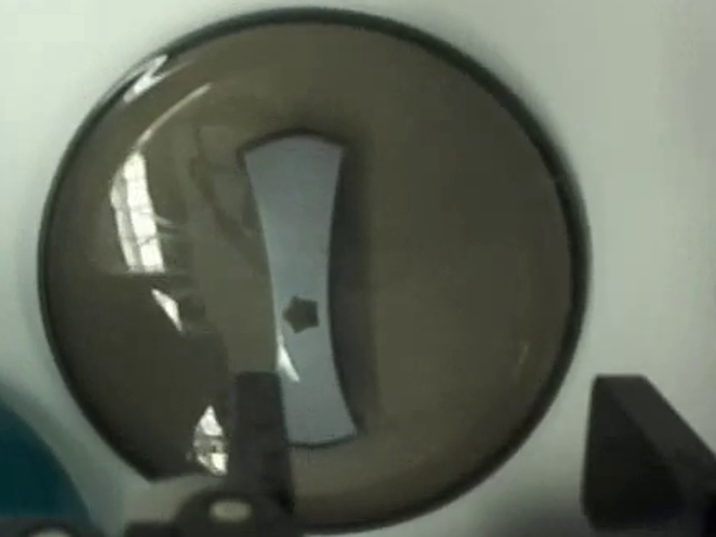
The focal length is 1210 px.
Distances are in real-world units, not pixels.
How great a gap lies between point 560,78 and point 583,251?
0.035 m

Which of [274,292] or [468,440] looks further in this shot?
[468,440]

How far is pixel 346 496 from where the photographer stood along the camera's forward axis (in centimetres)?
26.7

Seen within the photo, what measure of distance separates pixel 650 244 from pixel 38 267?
12.7cm

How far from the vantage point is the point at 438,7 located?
0.241 metres

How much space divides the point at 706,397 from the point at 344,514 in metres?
0.081

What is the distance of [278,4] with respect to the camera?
240 millimetres

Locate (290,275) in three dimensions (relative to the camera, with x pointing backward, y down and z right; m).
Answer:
(-0.238, 0.001, -0.013)

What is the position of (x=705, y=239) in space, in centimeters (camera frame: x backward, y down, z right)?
(-25.5, -0.6, 6.9)

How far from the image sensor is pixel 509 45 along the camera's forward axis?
0.243 meters

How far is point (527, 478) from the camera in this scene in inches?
10.66

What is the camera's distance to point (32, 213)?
25.2 cm

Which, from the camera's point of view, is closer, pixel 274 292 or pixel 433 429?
pixel 274 292

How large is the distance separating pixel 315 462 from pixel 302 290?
0.152ft

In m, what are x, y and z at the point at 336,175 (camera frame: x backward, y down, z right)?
(-0.239, -0.018, -0.004)

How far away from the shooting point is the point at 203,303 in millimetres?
255

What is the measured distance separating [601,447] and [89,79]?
129 millimetres

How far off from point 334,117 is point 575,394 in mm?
79

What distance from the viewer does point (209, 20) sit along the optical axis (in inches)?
9.48

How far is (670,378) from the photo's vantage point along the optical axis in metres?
0.264
